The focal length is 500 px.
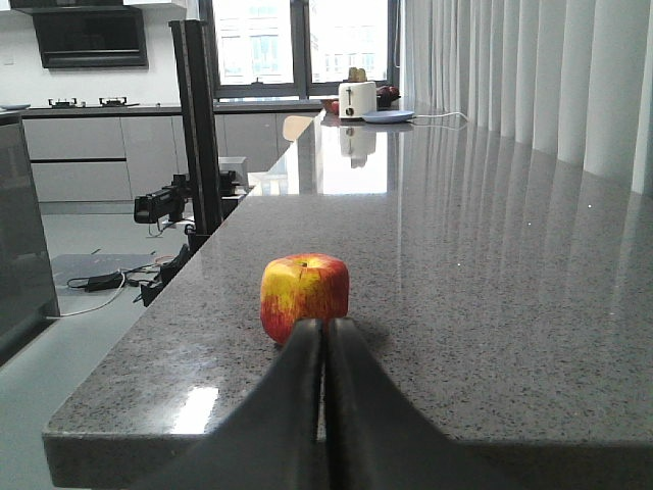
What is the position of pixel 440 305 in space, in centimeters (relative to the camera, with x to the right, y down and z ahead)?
(10.4, 6.9, 45.5)

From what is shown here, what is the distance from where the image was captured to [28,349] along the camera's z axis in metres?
2.16

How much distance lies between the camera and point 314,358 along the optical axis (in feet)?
0.32

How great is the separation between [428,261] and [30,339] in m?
2.24

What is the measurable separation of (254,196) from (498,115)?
1097mm

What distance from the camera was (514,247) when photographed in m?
0.60

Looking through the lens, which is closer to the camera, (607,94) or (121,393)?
(121,393)

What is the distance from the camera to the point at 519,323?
42.0cm

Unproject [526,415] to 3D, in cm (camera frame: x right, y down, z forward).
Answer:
(12.2, 11.3, 30.7)

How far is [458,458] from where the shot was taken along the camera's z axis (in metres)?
0.07

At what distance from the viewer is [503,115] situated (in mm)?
1592

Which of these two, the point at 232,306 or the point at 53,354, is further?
the point at 53,354

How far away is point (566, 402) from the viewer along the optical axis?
1.044ft

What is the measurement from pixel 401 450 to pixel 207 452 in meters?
0.03

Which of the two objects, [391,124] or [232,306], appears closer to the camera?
[232,306]

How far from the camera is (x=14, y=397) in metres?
1.83

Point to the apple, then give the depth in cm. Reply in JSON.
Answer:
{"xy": [305, 291], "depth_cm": 36.0}

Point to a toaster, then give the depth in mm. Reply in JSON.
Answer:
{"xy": [357, 99], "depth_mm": 2269}

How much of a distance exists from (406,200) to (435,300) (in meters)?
0.40
